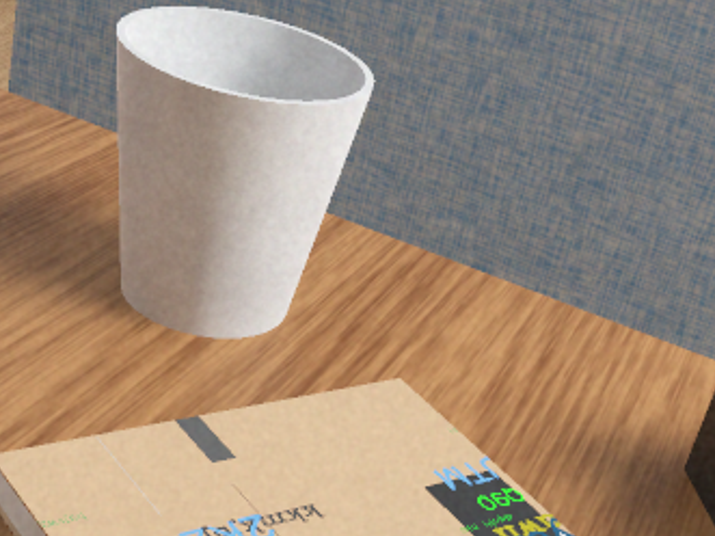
the cup at pixel (x=225, y=163) z-depth	18.2 in.
distance from the surface at (x=551, y=333) to the surface at (x=91, y=534)	9.9 in.
distance from camera to the surface at (x=312, y=14)	38.3 in.
the surface at (x=275, y=266) depth from viewpoint	19.5 in.
the surface at (x=551, y=333) depth estimate	22.3 in.
